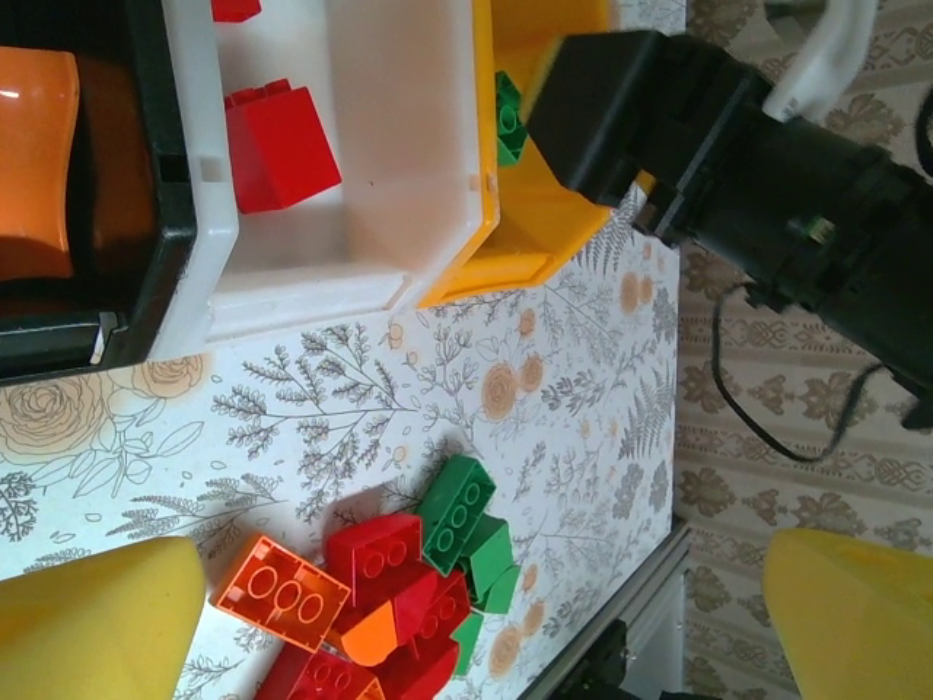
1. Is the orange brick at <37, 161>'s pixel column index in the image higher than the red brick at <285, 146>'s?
no
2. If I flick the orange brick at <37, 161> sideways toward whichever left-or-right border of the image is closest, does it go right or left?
left
